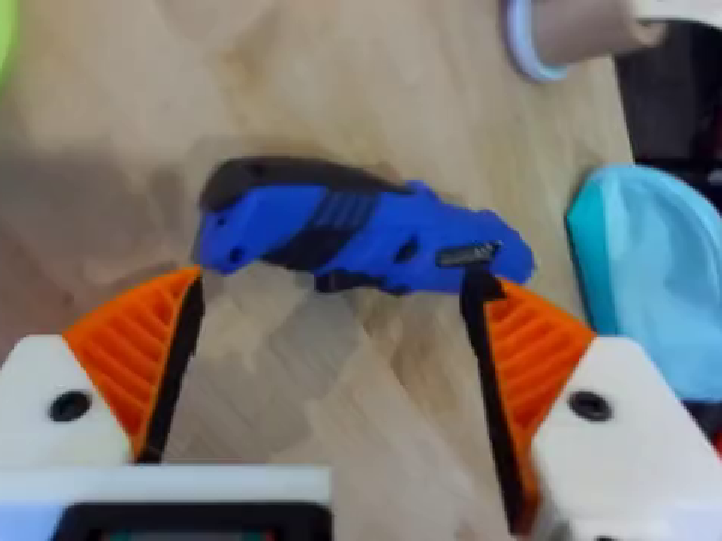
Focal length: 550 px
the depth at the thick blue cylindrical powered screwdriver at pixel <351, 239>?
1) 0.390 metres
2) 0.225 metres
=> 2
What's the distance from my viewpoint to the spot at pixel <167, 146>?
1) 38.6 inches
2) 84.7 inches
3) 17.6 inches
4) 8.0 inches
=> 4
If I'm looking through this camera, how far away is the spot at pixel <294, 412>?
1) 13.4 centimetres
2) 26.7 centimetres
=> 2
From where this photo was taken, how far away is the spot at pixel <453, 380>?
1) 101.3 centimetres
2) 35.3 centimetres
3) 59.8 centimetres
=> 2
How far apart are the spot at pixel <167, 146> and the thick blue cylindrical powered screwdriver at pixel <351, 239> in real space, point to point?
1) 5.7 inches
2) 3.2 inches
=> 2
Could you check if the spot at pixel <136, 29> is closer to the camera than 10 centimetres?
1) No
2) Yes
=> 1
